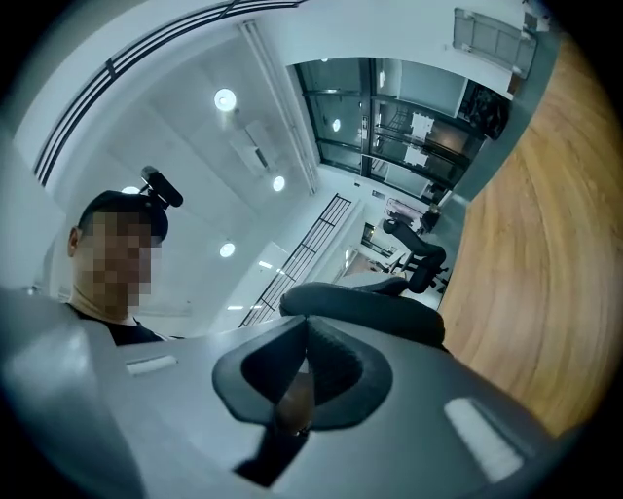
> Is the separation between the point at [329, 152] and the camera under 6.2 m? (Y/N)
Y
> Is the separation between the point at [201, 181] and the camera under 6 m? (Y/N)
Y
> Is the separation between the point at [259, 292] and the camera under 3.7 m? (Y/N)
N
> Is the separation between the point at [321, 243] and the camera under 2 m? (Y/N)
N
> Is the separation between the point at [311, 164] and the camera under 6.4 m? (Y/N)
Y
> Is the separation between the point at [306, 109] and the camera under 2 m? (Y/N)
N
